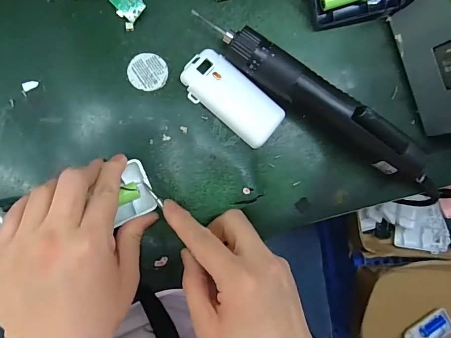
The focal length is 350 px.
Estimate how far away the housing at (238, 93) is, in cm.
30.3
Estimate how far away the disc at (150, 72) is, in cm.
30.1
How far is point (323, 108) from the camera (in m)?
0.284
